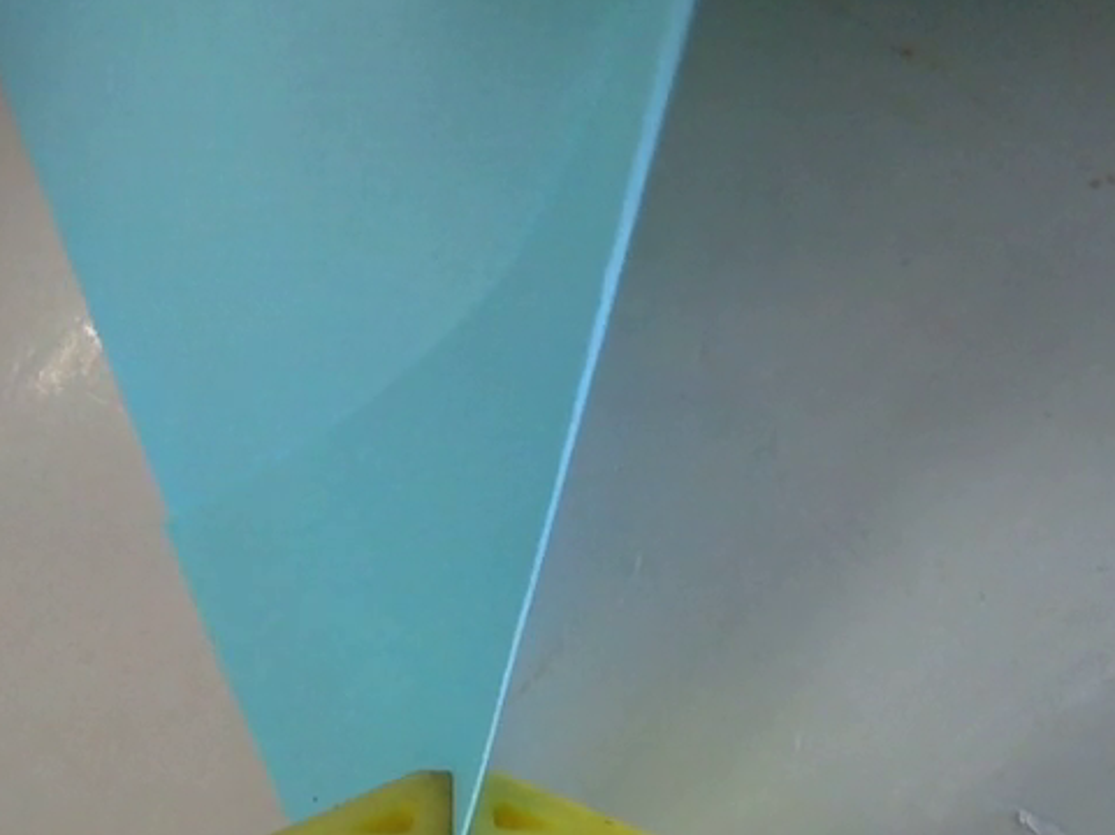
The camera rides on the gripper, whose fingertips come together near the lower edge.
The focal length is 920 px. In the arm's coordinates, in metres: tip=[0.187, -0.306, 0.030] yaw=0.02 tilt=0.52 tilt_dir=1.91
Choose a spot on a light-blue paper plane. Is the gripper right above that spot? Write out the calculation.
Light-blue paper plane: at (341, 156)
Where the gripper would land: (479, 775)
Gap right in the picture ~ -0.015 m
Gap up in the picture ~ 0.076 m
Picture right, in the arm's axes = (cos(yaw), sin(yaw)) = (cos(0.02), sin(0.02)) = (1.000, 0.020)
Picture up, in the arm's axes = (-sin(yaw), cos(yaw)) = (-0.020, 1.000)
Move = gap right * picture right + gap up * picture up = -0.015 * (1.000, 0.020) + 0.076 * (-0.020, 1.000) = (-0.017, 0.076) m
Goal = tip + move = (0.187, -0.306) + (-0.017, 0.076) = (0.170, -0.230) m
Distance to move = sqrt((-0.017)**2 + 0.076**2) = 0.078 m
Lined up (within 0.02 m)? 0.078 >= 0.02, so no
